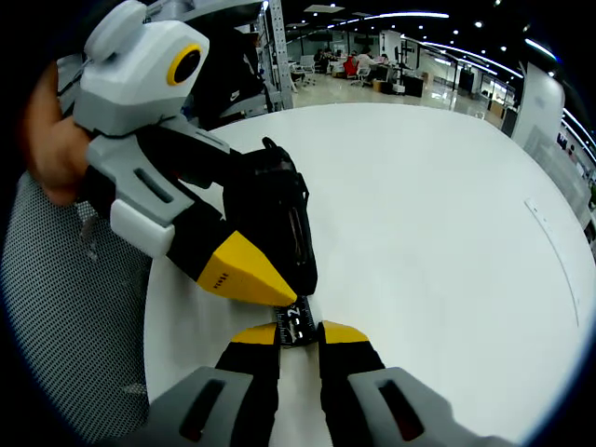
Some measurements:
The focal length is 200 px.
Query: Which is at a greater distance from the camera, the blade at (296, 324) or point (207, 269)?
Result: The blade at (296, 324).
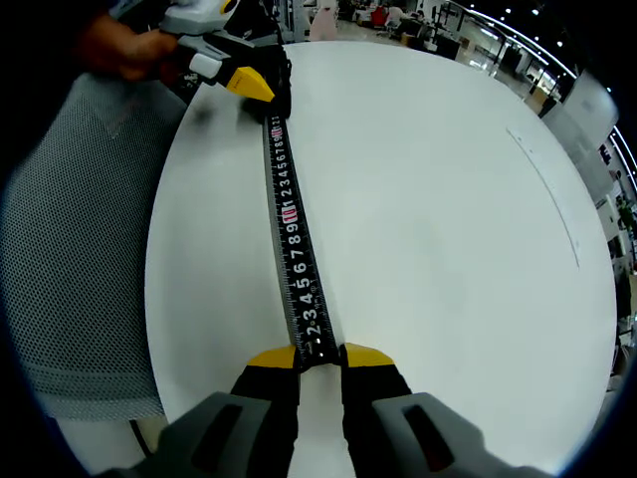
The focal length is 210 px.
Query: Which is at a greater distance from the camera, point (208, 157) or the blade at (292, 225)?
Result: Point (208, 157).
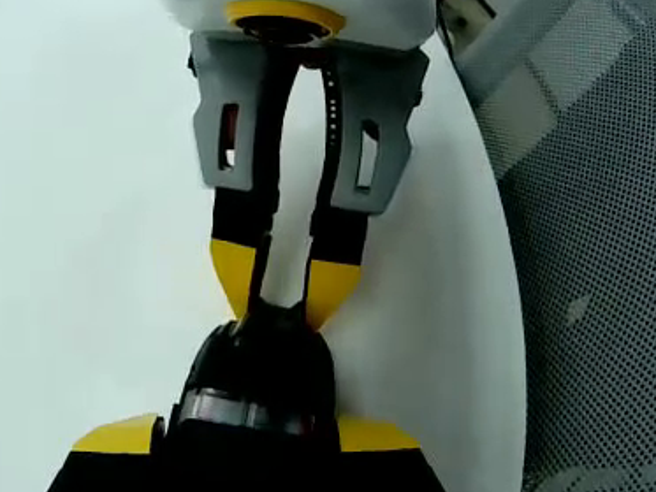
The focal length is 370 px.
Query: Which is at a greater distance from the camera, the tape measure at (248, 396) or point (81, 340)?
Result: Point (81, 340).
